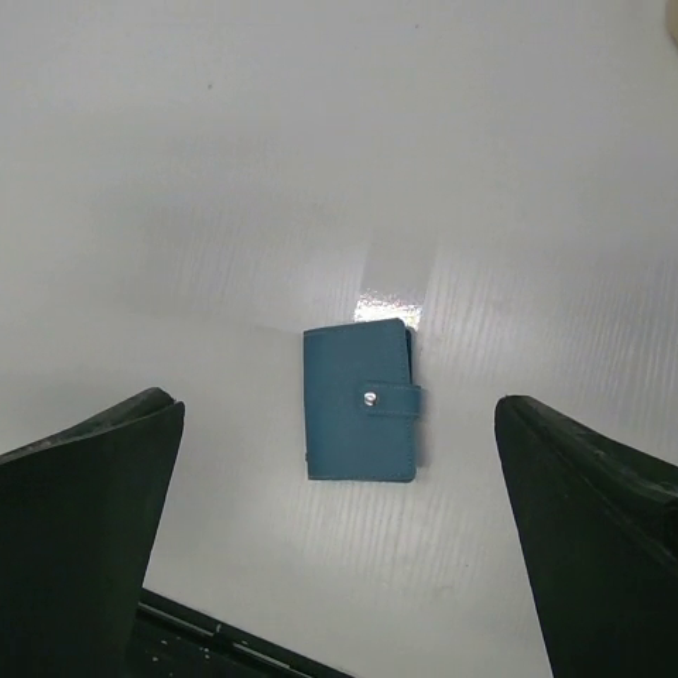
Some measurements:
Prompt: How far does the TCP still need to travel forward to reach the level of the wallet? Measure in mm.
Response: 122 mm

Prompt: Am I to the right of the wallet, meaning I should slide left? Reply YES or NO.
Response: NO

